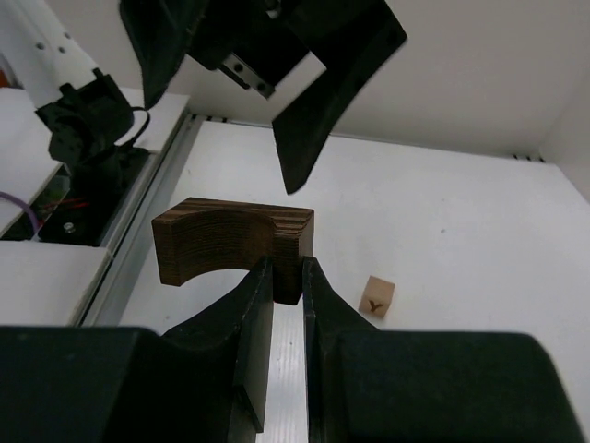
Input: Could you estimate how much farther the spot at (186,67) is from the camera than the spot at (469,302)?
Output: Around 22.9 centimeters.
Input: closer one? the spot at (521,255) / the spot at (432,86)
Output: The spot at (521,255).
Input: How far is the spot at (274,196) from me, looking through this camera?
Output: Around 53.5 centimeters.
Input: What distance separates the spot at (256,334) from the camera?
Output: Around 8.9 centimeters.
